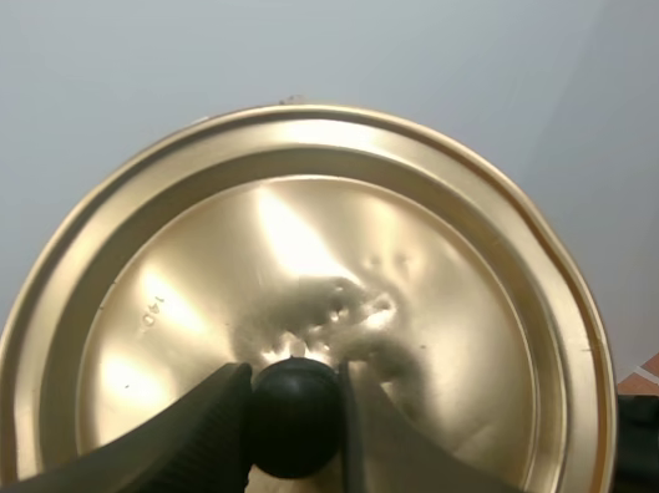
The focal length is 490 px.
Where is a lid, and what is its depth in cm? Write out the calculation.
Location: (327, 233)
Endpoints: (27, 279), (605, 347)
Size in pixels = sqrt((605 - 27)^2 + (347 - 279)^2) = 582 px
True size: about 16.2 cm
Depth = focal length * true size / size in pixels = 490 * 16.2 / 582 = 13.6 cm
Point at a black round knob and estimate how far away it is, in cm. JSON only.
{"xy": [293, 422], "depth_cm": 11.7}
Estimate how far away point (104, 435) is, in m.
0.14
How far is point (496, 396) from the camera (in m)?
0.14
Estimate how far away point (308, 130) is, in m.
0.14
